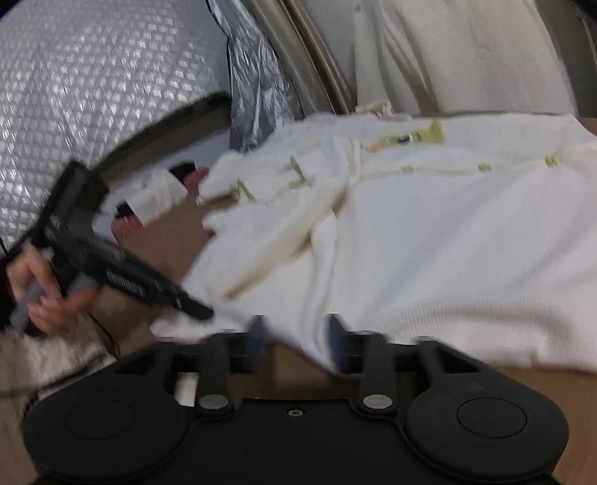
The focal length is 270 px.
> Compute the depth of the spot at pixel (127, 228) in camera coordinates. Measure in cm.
About 79.1 cm.
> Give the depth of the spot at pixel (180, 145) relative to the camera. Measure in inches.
About 43.3 in.
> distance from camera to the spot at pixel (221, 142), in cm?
About 119.8 cm.
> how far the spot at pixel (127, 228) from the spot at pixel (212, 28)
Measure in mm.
About 1002 mm.
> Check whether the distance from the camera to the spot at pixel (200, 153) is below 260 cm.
Yes.
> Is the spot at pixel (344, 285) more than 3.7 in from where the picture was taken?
Yes.
